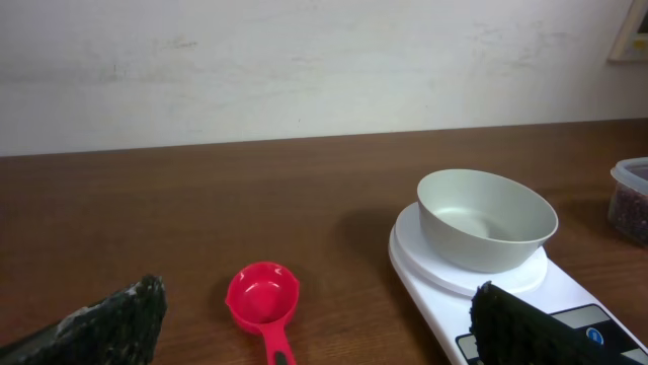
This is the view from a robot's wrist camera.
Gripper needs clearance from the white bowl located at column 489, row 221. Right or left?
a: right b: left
b: left
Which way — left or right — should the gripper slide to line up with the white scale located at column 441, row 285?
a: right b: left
a: right
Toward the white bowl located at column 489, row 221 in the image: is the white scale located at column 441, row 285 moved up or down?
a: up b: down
a: up
